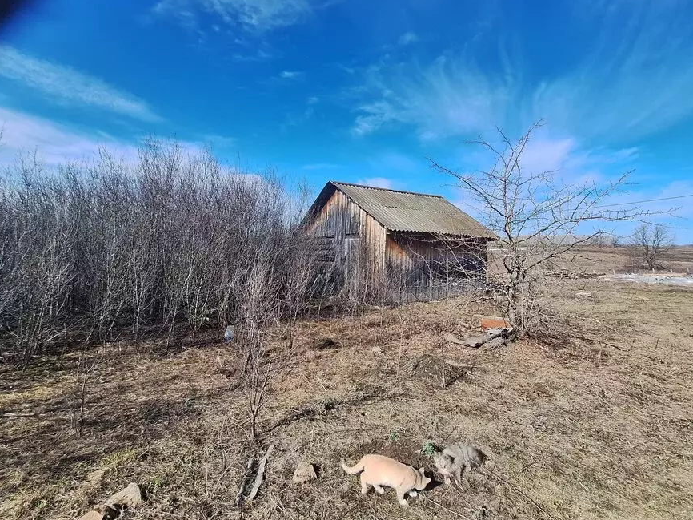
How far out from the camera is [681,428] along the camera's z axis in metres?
3.95

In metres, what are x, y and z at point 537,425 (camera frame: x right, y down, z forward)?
(2.28, 1.96, 4.02)

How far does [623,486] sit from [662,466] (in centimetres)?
68

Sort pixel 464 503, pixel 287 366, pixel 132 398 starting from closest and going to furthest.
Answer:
pixel 464 503, pixel 132 398, pixel 287 366

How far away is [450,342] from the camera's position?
7.50m

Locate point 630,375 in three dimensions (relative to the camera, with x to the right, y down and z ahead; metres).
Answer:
(4.84, 1.94, 5.63)

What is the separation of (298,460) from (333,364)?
2866mm

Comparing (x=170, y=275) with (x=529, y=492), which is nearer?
(x=529, y=492)

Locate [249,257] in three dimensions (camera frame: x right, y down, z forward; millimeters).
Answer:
(-2698, -90, 9722)

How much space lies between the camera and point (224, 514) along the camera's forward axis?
2.65 m

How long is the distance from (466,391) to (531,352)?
2.57 meters

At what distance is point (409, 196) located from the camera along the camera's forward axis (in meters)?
16.4

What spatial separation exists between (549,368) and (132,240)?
9.02 meters

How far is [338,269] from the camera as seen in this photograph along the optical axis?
13.4 m

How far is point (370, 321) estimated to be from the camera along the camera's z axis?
9770mm

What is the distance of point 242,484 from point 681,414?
17.6 feet

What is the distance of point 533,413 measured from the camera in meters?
4.35

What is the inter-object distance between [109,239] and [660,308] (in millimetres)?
17517

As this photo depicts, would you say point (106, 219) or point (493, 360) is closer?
point (493, 360)

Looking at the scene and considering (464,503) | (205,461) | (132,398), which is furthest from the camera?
(132,398)

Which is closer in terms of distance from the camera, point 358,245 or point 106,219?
point 106,219

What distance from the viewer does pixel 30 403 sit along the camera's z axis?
4559 millimetres

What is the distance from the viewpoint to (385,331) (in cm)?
859
